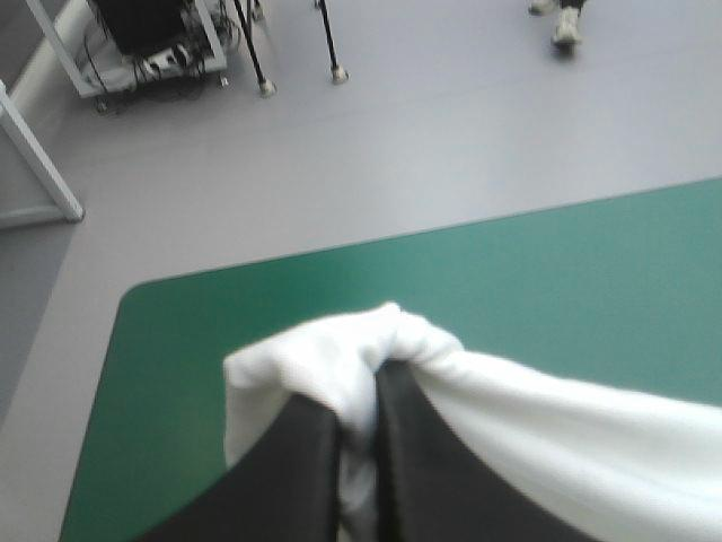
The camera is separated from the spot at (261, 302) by 2.3 ft.
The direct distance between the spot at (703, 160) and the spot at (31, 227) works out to 9.0 ft.
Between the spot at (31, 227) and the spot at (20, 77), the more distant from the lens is the spot at (20, 77).
